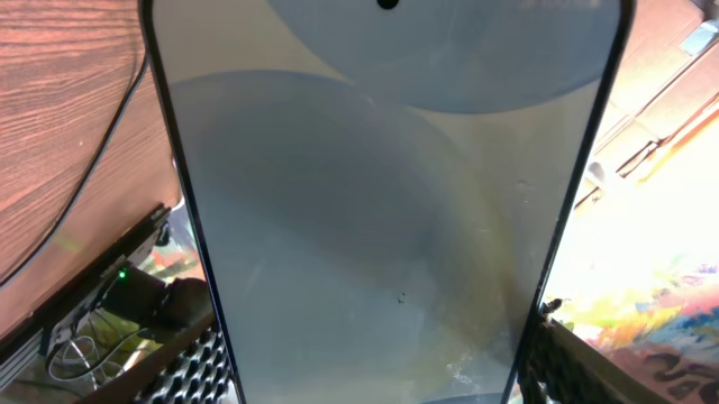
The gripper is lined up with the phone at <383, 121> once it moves 0.5cm to the right and 5.7cm up.
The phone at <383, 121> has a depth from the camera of 6.4cm.
